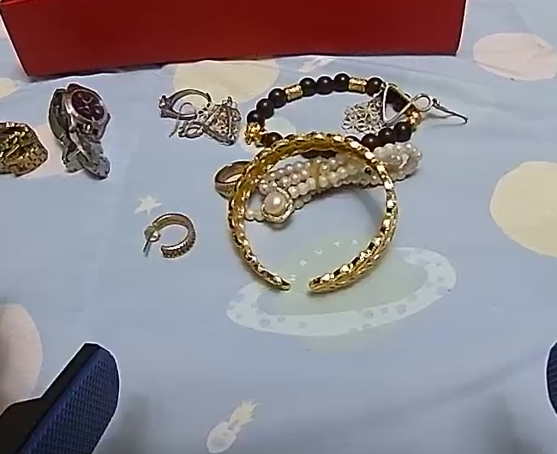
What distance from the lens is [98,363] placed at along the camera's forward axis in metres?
0.108

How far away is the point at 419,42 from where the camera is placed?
24.1 centimetres

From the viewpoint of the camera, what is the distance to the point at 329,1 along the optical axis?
0.747 ft

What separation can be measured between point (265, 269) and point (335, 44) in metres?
0.128

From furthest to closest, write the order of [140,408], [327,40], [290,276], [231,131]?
[327,40] → [231,131] → [290,276] → [140,408]

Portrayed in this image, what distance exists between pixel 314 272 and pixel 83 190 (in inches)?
4.17

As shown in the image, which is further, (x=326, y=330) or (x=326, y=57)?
(x=326, y=57)

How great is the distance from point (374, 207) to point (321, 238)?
0.078 feet

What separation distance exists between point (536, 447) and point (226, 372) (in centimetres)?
9.6

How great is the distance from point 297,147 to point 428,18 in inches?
3.96

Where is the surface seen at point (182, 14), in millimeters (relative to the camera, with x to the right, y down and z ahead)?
(-48, -101, 237)

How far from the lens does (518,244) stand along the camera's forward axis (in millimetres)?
173

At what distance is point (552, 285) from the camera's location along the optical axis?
16.1 centimetres

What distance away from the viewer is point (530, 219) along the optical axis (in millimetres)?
179

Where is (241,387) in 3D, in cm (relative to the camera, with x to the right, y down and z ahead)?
(-1.2, 4.8, 15.4)

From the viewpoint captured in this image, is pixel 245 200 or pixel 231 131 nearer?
pixel 245 200

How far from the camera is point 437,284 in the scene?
0.168 metres

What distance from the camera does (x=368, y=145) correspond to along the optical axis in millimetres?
206

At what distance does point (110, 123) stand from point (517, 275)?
0.619ft

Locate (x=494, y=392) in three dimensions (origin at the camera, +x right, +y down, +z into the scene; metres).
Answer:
(0.063, 0.050, 0.143)

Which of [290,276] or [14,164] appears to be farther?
[14,164]

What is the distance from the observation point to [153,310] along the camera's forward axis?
0.573 ft

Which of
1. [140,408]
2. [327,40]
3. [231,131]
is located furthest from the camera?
[327,40]
